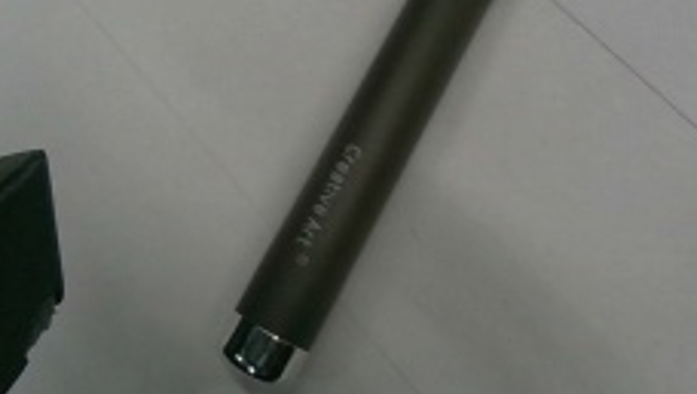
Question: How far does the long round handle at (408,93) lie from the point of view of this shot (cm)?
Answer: 15.2

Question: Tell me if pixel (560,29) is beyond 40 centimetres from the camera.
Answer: No.

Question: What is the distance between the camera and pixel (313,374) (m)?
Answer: 0.160

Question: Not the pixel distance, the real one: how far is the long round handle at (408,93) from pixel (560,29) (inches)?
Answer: 1.9

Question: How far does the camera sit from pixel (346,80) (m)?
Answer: 0.170

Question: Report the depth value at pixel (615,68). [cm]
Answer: 16.6

